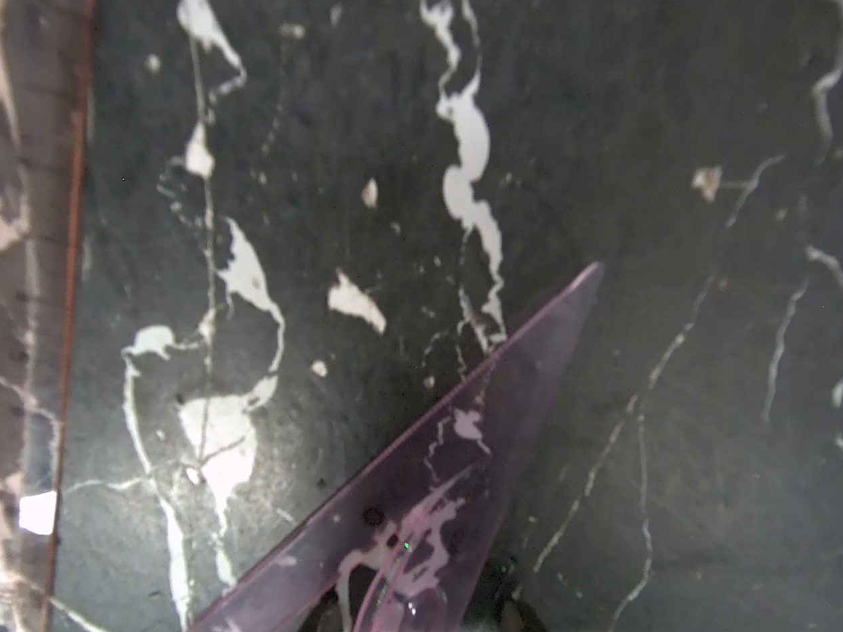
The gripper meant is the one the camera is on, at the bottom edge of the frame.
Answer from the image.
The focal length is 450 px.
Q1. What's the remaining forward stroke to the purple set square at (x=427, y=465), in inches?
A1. 0.3 in

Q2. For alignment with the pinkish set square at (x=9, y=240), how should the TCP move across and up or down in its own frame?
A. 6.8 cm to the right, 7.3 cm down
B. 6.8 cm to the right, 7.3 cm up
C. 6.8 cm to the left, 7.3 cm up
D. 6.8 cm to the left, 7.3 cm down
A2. C.

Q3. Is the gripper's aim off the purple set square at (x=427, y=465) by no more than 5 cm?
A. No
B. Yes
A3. B.

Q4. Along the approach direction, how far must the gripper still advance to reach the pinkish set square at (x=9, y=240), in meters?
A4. 0.011 m

